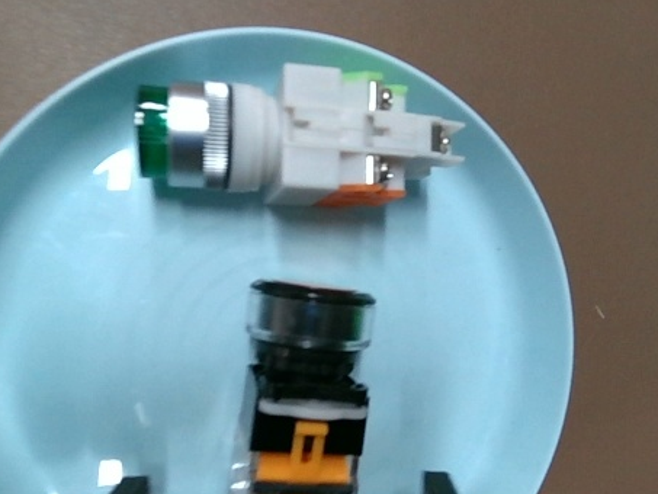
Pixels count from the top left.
Prompt: How big is the depth gap between point <654, 397> and point <246, 400>?
Response: 53 mm

Prompt: the depth at point <533, 292>?
Response: 186 mm

Prompt: Estimate the camera's range to point <529, 276>.
Response: 186 mm

